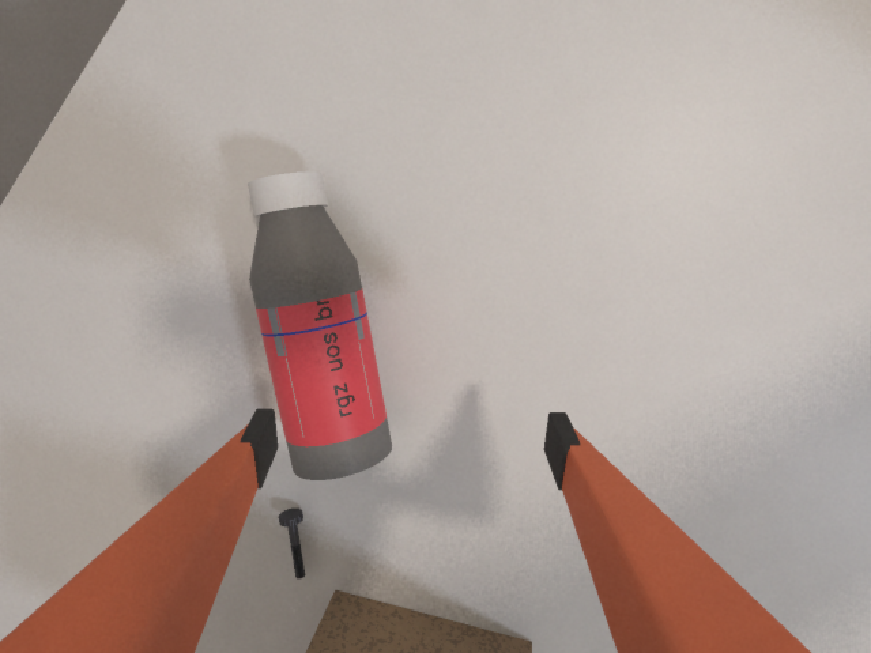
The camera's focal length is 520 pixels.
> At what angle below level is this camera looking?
about 76 deg
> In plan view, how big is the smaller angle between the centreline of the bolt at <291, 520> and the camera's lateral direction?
about 84 deg
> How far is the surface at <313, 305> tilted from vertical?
about 65 deg
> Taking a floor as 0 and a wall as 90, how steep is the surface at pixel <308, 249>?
about 38 deg
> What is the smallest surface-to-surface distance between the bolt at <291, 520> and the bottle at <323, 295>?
about 39 mm
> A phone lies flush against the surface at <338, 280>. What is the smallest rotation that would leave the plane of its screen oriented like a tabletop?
about 55 deg
